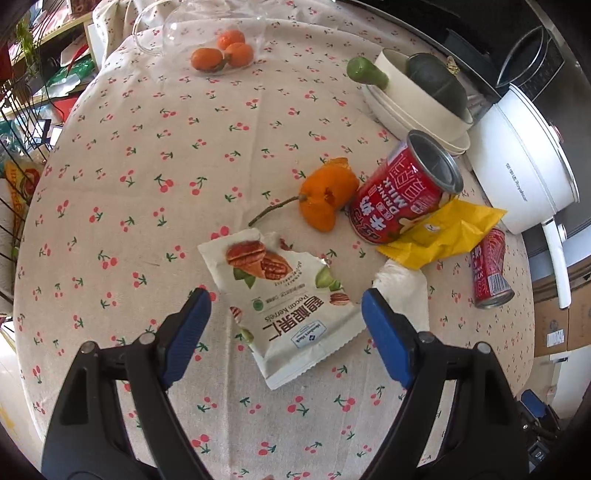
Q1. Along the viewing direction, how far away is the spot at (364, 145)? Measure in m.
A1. 0.222

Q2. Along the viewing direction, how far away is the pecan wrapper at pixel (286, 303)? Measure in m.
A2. 0.138

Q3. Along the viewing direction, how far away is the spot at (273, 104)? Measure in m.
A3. 0.213

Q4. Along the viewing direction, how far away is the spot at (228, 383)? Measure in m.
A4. 0.117

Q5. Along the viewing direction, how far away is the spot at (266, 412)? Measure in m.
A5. 0.114

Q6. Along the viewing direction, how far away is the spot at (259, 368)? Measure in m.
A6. 0.116

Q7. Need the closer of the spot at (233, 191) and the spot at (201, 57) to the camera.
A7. spot at (233, 191)

